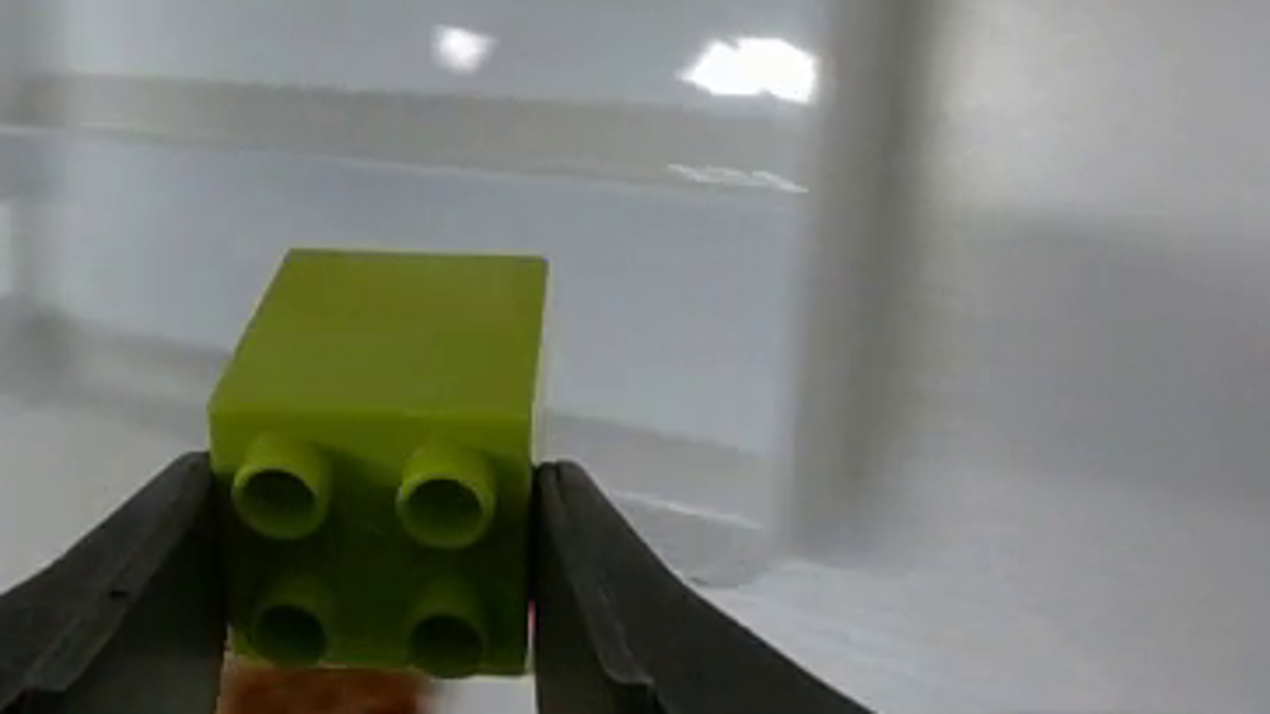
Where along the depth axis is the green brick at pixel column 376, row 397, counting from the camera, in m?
The depth is 0.131 meters.

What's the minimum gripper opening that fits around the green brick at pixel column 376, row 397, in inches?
About 1.2 inches across.

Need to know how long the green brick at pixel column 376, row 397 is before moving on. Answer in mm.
46 millimeters end to end.

